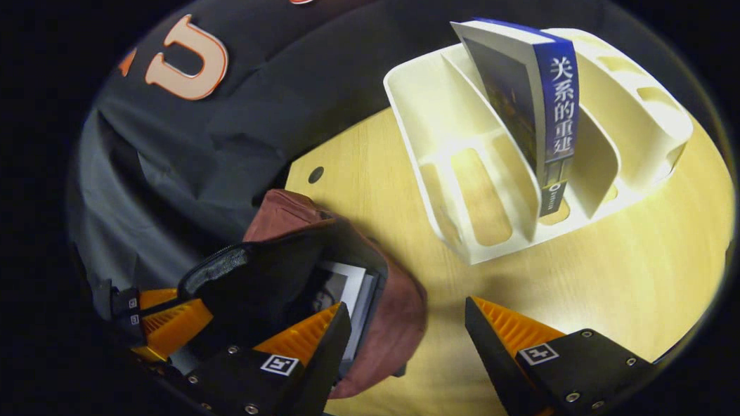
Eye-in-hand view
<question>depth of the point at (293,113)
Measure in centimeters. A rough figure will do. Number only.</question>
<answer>49</answer>
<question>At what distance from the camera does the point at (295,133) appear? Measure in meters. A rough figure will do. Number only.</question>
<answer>0.54</answer>
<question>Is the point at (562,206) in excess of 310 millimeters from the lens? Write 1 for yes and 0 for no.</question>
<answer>0</answer>
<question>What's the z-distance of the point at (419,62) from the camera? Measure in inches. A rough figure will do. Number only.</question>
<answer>9</answer>
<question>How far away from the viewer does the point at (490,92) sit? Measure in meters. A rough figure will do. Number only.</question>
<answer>0.20</answer>
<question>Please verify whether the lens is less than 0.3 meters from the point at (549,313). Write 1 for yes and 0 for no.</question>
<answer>1</answer>
